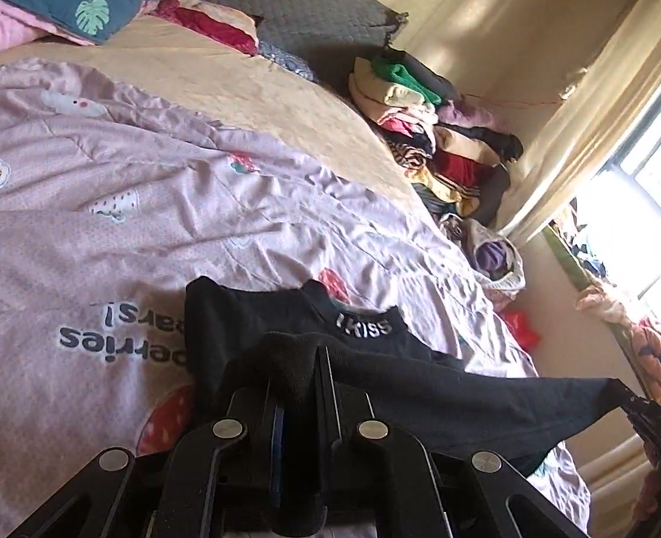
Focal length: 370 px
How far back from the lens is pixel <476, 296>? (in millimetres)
799 mm
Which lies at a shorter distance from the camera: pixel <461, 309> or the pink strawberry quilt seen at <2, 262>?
the pink strawberry quilt seen at <2, 262>
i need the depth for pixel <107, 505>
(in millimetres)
48 mm
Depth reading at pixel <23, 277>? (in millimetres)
208 mm
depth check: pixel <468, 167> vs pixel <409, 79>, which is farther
pixel <468, 167>
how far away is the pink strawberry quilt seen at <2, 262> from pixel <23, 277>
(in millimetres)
24 mm
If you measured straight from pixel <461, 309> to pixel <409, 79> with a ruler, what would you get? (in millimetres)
1338 mm
